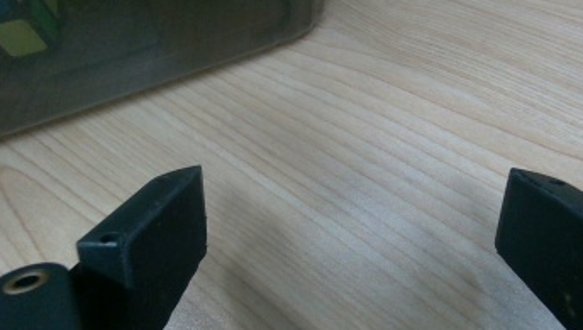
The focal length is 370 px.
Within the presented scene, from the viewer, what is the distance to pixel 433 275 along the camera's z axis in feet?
0.347

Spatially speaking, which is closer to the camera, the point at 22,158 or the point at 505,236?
the point at 505,236

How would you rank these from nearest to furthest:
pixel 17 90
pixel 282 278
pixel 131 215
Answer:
pixel 131 215 → pixel 282 278 → pixel 17 90

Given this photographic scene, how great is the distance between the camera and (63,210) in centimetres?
12.7

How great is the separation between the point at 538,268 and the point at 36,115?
0.541 feet

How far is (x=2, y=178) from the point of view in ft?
0.444

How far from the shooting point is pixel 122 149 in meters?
0.138

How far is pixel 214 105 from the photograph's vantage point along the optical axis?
0.481ft

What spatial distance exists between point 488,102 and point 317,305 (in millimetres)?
101

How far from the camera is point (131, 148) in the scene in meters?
0.138

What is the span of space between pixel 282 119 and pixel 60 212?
0.082 meters

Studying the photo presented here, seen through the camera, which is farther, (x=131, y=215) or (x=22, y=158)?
(x=22, y=158)

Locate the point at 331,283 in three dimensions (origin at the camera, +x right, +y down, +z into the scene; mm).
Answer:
(12, 35, 107)

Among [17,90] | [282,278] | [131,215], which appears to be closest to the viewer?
[131,215]

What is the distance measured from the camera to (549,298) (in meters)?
0.073

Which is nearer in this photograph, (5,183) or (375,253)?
(375,253)

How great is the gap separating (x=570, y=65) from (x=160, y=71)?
6.57 inches

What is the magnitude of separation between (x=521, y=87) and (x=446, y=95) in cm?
3.1

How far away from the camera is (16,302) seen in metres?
0.056

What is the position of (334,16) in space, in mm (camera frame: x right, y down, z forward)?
(20, -70, 172)

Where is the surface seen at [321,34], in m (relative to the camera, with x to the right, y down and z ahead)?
(0.014, -0.058, 0.165)

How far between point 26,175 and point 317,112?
0.107 meters

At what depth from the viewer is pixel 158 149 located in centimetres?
13.7
